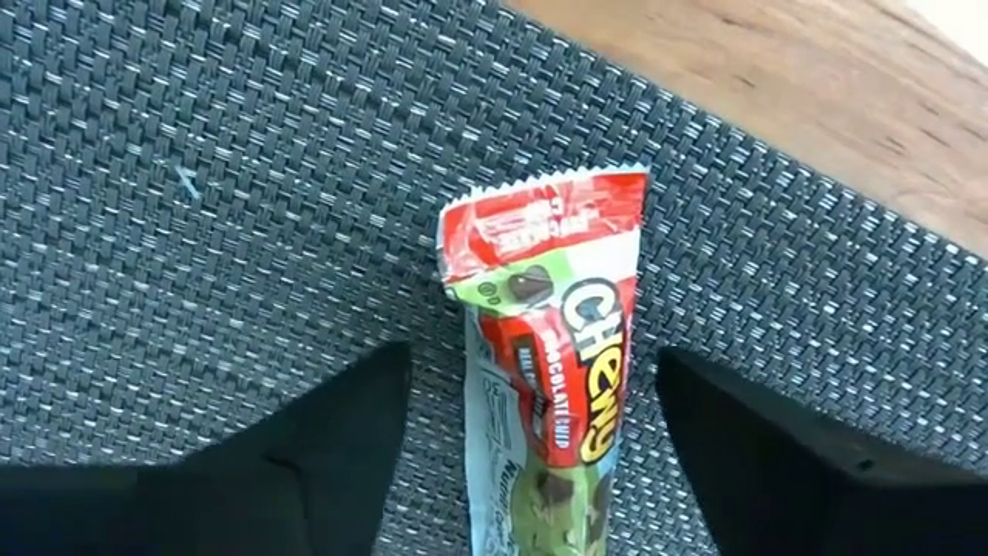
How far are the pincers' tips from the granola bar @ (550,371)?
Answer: Around 3.1cm, I'd say.
